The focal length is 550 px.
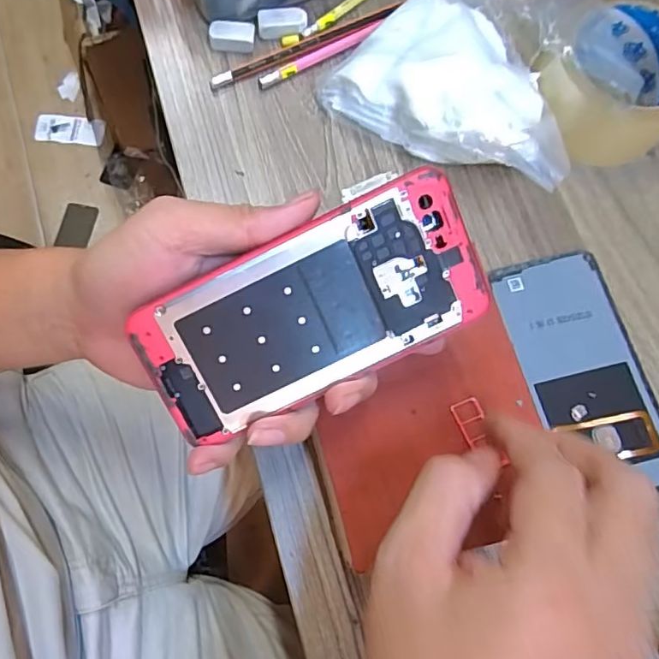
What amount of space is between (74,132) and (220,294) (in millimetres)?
1162

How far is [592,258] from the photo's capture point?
0.376 m

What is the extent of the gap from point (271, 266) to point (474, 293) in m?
0.093

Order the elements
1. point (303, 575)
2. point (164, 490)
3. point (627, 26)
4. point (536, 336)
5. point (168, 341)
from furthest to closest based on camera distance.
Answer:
1. point (164, 490)
2. point (627, 26)
3. point (536, 336)
4. point (303, 575)
5. point (168, 341)

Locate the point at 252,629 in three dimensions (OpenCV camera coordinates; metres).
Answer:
(-0.068, 0.262, 0.462)

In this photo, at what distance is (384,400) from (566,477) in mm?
103

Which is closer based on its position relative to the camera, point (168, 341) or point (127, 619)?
point (168, 341)

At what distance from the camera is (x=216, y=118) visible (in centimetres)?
38.3

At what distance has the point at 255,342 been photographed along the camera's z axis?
0.805ft

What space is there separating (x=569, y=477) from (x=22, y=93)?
4.786ft

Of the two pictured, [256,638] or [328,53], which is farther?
[256,638]

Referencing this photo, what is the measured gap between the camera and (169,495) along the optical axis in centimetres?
44.4

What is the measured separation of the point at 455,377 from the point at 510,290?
0.096 m

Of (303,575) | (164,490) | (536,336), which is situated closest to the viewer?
(303,575)

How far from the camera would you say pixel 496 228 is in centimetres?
38.0

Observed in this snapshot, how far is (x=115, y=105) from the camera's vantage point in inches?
39.77

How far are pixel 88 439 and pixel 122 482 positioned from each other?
0.046 m

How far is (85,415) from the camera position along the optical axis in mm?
434

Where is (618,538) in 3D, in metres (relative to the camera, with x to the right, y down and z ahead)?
(0.100, 0.074, 0.203)

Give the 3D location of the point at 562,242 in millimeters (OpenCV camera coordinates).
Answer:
(148, -55, 378)

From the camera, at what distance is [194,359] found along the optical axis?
24.2 centimetres

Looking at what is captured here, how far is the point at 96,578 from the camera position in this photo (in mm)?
359
